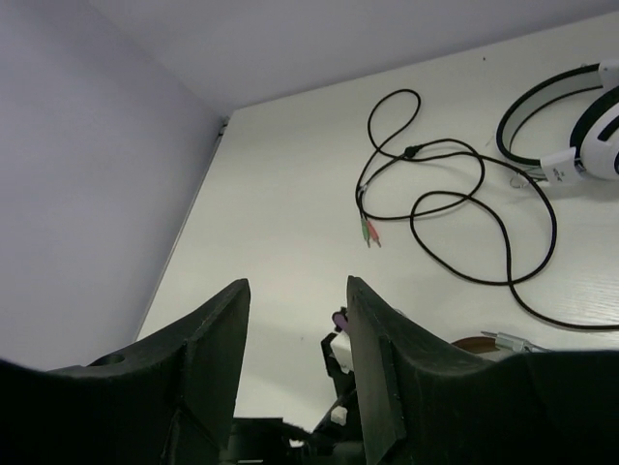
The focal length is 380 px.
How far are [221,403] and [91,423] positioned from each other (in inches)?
2.29

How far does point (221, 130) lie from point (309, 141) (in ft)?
1.24

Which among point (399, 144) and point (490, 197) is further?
point (399, 144)

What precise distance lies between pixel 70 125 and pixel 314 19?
52.1 centimetres

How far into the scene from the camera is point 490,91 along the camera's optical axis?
553 mm

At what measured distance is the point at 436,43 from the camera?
0.62 meters

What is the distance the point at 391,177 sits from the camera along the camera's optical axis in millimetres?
594

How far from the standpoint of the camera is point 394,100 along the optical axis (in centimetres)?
66.2

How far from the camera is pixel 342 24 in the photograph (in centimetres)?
65.0

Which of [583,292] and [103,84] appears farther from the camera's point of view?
[103,84]

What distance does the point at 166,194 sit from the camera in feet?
3.03

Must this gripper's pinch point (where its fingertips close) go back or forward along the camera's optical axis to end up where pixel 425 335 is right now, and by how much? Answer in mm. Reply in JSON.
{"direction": "back", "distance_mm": 61}

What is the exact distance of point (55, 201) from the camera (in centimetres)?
74.0

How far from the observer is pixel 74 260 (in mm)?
771

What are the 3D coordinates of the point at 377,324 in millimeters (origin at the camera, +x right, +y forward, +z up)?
(16, 95, -22)

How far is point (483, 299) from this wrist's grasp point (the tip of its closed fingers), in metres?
0.36

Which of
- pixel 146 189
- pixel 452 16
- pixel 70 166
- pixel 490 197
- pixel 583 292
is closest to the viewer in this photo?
pixel 583 292

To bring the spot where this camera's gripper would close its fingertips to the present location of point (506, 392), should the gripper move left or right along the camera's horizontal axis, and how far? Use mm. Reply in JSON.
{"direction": "right", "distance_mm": 24}

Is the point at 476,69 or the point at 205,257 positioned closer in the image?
the point at 476,69

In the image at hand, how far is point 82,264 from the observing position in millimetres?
782

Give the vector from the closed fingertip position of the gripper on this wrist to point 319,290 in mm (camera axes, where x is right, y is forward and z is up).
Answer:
(18, 432, -64)

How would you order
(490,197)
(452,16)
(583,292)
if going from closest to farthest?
(583,292)
(490,197)
(452,16)

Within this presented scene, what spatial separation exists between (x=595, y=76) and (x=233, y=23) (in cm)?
59.7

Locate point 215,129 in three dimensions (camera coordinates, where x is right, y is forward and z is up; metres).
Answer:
(-0.258, 1.025, 0.284)

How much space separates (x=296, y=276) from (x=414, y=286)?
20.0 cm

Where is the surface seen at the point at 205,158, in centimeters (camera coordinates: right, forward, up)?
(-27.8, 100.3, 20.2)

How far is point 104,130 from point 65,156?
3.94 inches
